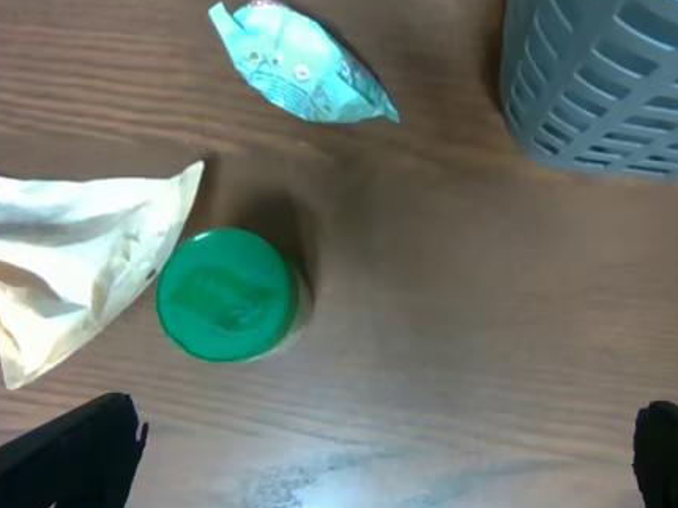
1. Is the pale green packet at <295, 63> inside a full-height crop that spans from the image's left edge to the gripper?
Yes
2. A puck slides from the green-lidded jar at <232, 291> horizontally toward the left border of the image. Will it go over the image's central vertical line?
No
